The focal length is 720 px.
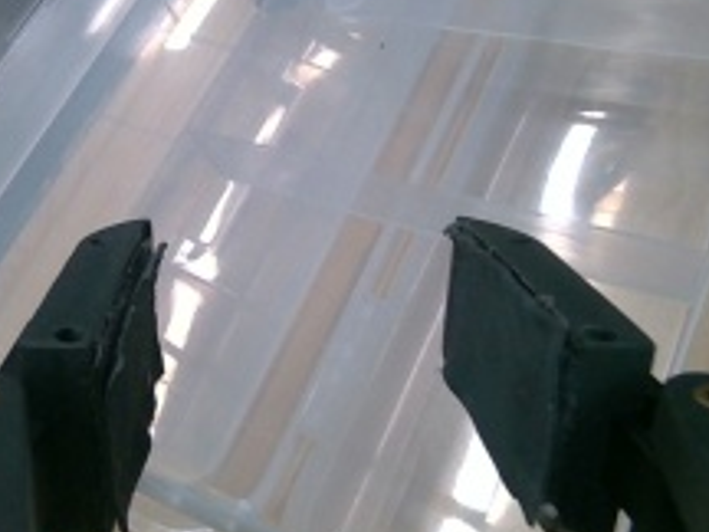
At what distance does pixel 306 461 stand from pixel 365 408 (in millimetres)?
35

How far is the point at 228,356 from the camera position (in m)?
0.348

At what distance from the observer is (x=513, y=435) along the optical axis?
0.089m

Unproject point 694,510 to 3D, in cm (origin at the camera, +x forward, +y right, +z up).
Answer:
(6.5, 2.7, -2.0)

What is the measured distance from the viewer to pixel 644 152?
1.175 feet

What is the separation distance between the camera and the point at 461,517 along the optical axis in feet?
0.990

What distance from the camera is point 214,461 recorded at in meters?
0.327

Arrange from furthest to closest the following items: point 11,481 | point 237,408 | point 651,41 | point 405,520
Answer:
point 651,41, point 237,408, point 405,520, point 11,481

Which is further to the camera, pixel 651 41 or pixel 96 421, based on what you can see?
pixel 651 41

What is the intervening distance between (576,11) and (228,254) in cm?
22.9

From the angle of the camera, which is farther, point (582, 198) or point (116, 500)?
point (582, 198)

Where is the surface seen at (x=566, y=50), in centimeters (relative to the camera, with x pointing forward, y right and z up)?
(39.3, 10.9, 11.3)

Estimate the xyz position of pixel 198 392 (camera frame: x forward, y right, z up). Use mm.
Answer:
(342, -76, -62)

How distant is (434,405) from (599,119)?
164mm

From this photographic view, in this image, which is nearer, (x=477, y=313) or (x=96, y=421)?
(x=96, y=421)

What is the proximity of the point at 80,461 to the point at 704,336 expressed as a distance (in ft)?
0.971

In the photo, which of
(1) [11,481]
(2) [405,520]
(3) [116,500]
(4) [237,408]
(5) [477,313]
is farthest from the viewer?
(4) [237,408]

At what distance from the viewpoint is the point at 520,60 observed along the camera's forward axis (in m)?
0.396

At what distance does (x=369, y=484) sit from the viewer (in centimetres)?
31.4

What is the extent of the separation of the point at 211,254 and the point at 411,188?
0.110 m

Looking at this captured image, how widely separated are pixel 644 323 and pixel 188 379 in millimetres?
205

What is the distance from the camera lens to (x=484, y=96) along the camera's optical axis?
1.278 feet

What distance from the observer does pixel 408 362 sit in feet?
1.096
